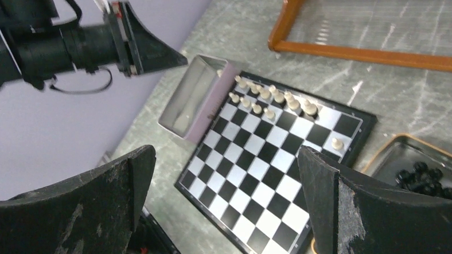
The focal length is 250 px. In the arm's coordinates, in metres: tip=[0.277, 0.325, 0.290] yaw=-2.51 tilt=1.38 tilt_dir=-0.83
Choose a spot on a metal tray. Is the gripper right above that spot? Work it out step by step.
Metal tray: at (405, 150)
Spot straight below the gripper: (327, 208)
Gap right in the image ≈ 0.115 m
Gap up in the image ≈ 0.067 m
Image right, in the arm's axes = (cos(yaw), sin(yaw)) = (cos(-2.51), sin(-2.51)) = (-0.807, -0.590)
Image up, in the arm's axes = (-sin(yaw), cos(yaw)) = (0.590, -0.807)
Move = gap right × image right + gap up × image up = 0.115 × (-0.807, -0.590) + 0.067 × (0.590, -0.807) = (-0.053, -0.122) m
Target = tip + move = (0.277, 0.325) + (-0.053, -0.122) = (0.224, 0.203) m
Distance to move = √((-0.053)² + (-0.122)²) = 0.133 m
Lined up (within 0.02 m)? 0.133 ≥ 0.02, so no
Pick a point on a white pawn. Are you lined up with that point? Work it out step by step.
White pawn: at (235, 97)
Spot straight below the gripper: (327, 208)
Gap right in the image ≈ -0.143 m
Gap up in the image ≈ 0.225 m
Image right, in the arm's axes = (cos(yaw), sin(yaw)) = (cos(-2.51), sin(-2.51)) = (-0.807, -0.590)
Image up, in the arm's axes = (-sin(yaw), cos(yaw)) = (0.590, -0.807)
Move = gap right × image right + gap up × image up = -0.143 × (-0.807, -0.590) + 0.225 × (0.590, -0.807) = (0.248, -0.097) m
Target = tip + move = (0.277, 0.325) + (0.248, -0.097) = (0.525, 0.228) m
Distance to move = √(0.248² + (-0.097)²) = 0.266 m
Lined up (within 0.02 m)? 0.266 ≥ 0.02, so no
